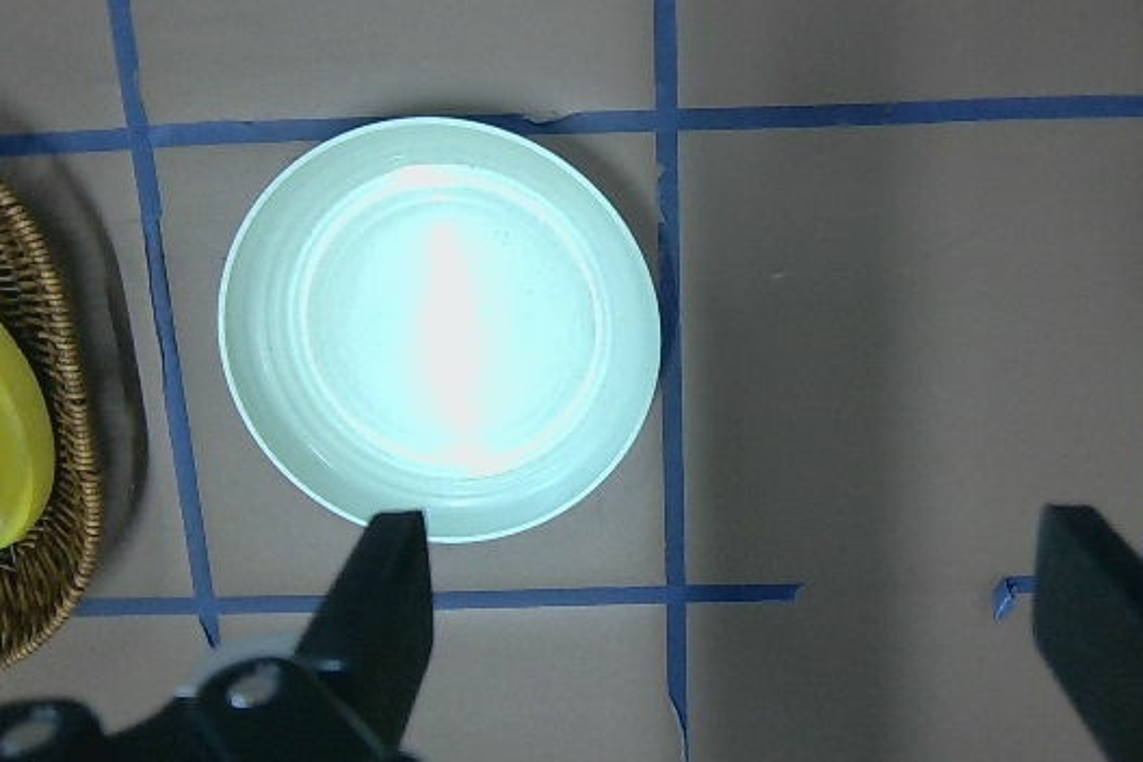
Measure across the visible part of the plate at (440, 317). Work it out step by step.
Physical size ≈ 19.6 cm
Opposite edges: (224, 278), (654, 377)
Size in the image = √((654 - 224)² + (377 - 278)²) = 441 px
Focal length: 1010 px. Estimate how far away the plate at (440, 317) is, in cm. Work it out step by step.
Distance = focal length × physical size / size in the image = 1010 × 19.6 / 441 = 44.9 cm
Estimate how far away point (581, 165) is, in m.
0.458
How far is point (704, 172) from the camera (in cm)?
45.9
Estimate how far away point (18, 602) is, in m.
0.486
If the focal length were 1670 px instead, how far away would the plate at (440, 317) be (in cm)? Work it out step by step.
Distance = focal length × physical size / size in the image = 1670 × 19.6 / 441 = 74.2 cm
